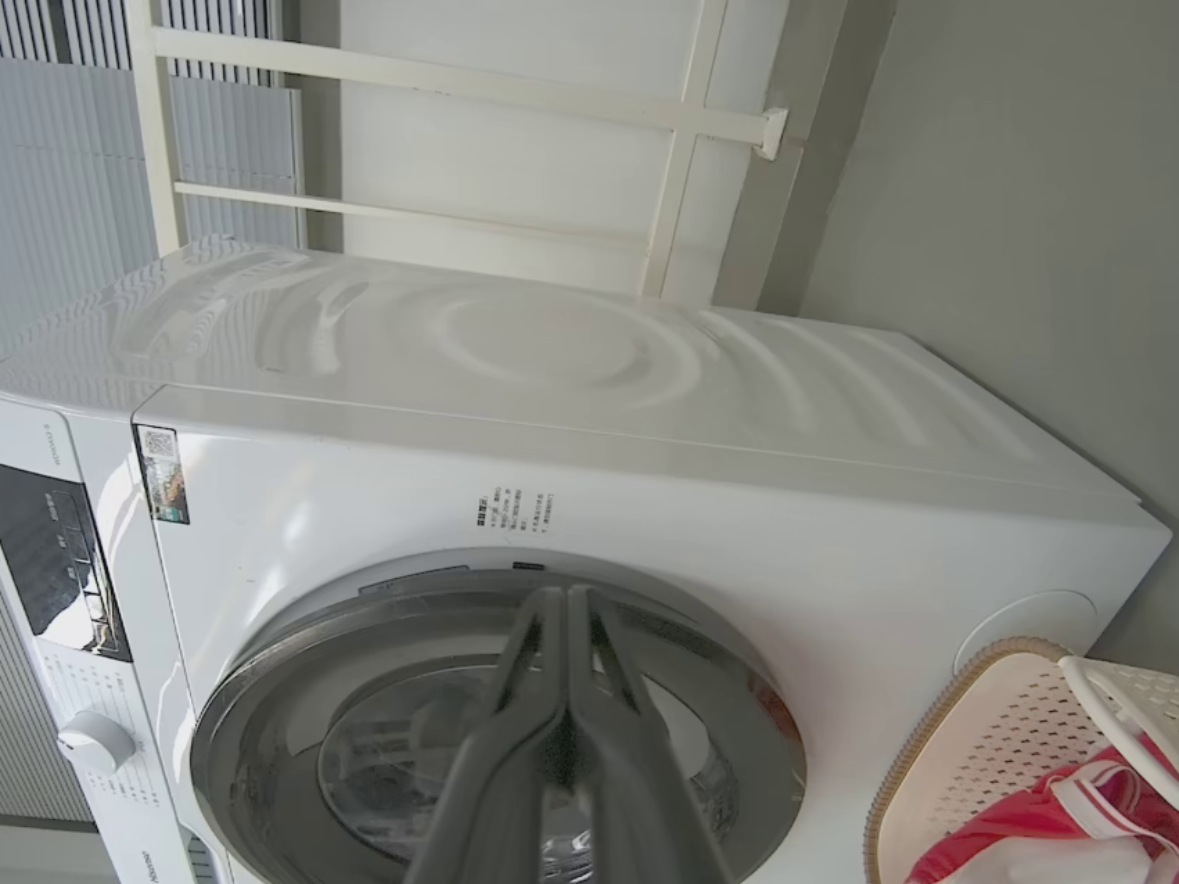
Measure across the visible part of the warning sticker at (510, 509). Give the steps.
Actual size ~ 4.9 cm
Opposite edges: (476, 505), (553, 514)
Size in the image = sqrt((553 - 476)**2 + (514 - 505)**2) = 78 px
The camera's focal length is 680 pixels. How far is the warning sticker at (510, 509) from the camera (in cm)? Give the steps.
Depth = focal length * actual size / size in the image = 680 * 4.9 / 78 = 42.7 cm
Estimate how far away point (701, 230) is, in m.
1.202
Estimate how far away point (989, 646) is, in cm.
47.0
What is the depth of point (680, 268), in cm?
123.4
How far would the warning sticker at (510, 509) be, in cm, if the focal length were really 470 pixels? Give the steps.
Depth = focal length * actual size / size in the image = 470 * 4.9 / 78 = 29.5 cm
